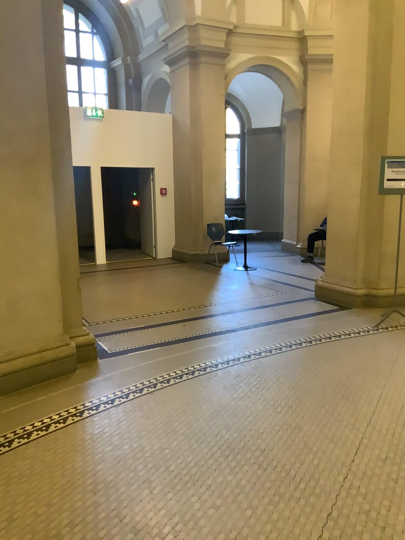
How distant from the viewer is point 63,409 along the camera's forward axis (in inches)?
122

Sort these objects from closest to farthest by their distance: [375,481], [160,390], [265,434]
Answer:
1. [375,481]
2. [265,434]
3. [160,390]

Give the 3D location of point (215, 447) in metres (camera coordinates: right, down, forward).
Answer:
(0.08, 1.08, 2.64)

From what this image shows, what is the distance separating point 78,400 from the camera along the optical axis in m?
3.23

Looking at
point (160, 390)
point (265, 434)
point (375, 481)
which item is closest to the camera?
point (375, 481)

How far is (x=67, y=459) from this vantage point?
2.53 m

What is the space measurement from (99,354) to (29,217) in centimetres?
140

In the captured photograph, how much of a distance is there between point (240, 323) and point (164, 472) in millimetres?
2649

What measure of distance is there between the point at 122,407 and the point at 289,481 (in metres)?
1.30

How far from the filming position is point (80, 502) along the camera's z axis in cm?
219

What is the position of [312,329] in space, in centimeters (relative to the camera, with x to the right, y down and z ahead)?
(116, 68, 470)

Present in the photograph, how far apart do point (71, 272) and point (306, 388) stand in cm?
215

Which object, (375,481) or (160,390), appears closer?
(375,481)

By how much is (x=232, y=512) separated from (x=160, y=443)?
2.29 feet

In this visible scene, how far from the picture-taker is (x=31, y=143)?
3.40 m

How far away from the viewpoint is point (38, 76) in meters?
3.36

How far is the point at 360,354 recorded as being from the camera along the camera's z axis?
4.03 meters

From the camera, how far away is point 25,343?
3537 mm

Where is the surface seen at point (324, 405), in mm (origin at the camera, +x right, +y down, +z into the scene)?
(858, 981, 3119)

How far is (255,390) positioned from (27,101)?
2750 millimetres

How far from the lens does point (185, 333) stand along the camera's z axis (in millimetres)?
4660
